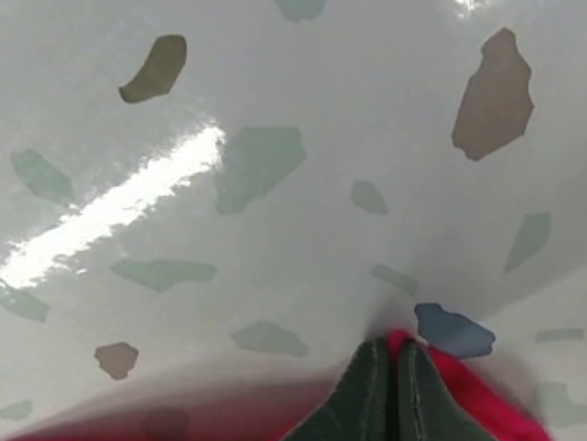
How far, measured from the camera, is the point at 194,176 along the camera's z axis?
0.406 feet

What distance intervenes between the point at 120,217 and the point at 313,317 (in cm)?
4.2

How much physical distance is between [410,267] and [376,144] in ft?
0.09

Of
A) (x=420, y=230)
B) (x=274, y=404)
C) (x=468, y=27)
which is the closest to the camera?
(x=468, y=27)

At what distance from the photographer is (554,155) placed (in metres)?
0.12

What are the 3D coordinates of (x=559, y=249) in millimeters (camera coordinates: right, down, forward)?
(52, 6, 131)

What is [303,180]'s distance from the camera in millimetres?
124

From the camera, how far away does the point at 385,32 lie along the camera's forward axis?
10.8cm

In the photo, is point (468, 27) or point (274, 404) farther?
point (274, 404)

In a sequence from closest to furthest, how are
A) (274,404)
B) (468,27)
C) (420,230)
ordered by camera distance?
1. (468,27)
2. (420,230)
3. (274,404)

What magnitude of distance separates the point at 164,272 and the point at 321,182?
0.04 meters

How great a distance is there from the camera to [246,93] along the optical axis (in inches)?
4.52

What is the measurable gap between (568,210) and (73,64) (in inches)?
3.43

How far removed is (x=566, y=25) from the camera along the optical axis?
106 mm

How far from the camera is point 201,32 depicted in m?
0.11

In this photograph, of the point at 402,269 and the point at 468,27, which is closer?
the point at 468,27

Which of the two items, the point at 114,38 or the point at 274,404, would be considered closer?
the point at 114,38

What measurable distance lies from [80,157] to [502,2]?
7.2 cm

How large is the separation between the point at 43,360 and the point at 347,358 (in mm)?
62

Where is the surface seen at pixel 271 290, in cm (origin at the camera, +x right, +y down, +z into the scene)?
(-0.4, 1.4, 13.8)

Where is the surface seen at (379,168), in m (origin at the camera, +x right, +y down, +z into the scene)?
(0.015, -0.009, 0.122)

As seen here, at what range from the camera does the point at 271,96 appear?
11.5 centimetres

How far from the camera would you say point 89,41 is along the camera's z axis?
0.11m
